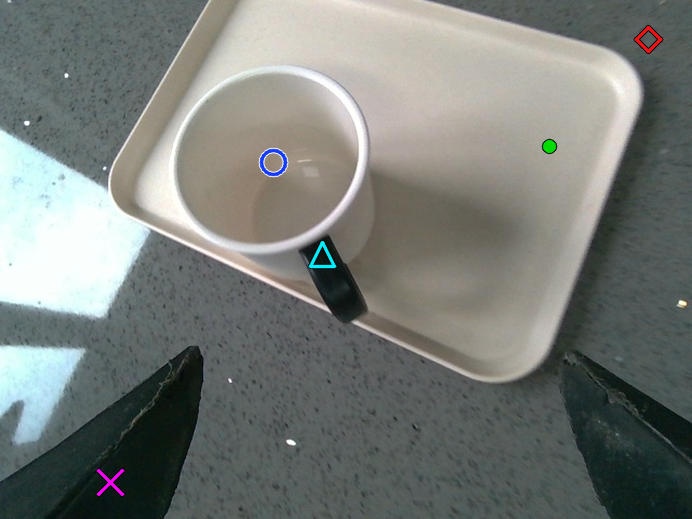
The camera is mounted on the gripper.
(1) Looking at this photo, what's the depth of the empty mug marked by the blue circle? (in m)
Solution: 0.278 metres.
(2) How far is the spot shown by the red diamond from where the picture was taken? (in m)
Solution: 0.282 metres.
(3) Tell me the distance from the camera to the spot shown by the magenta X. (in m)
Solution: 0.066 metres.
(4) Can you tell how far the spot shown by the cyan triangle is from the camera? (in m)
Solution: 0.194 metres.
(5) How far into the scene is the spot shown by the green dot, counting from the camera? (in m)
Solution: 0.271 metres.
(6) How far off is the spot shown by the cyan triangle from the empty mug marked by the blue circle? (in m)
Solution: 0.110 metres.
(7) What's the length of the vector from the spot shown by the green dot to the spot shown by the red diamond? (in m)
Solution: 0.102 metres.
